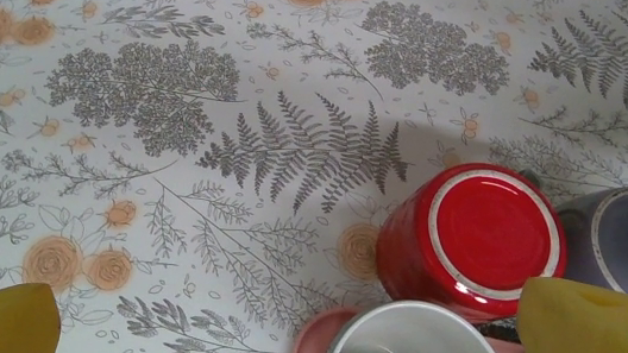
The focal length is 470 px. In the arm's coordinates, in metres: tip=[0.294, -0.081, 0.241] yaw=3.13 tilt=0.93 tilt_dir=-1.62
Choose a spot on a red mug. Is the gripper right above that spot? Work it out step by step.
Red mug: at (476, 232)
Spot straight below the gripper: (265, 347)
Offset right in the image: about 0.110 m
Offset up in the image: about 0.052 m
Image right, in the arm's axes = (cos(yaw), sin(yaw)) = (cos(3.13), sin(3.13)) = (-1.000, 0.012)
Image up, in the arm's axes = (-sin(yaw), cos(yaw)) = (-0.012, -1.000)
Move = offset right * image right + offset up * image up = 0.110 * (-1.000, 0.012) + 0.052 * (-0.012, -1.000) = (-0.111, -0.051) m
Target = tip + move = (0.294, -0.081) + (-0.111, -0.051) = (0.183, -0.132) m
Distance to move = sqrt((-0.111)^2 + (-0.051)^2) = 0.122 m
Lined up (within 0.02 m)? 0.122 >= 0.02, so no
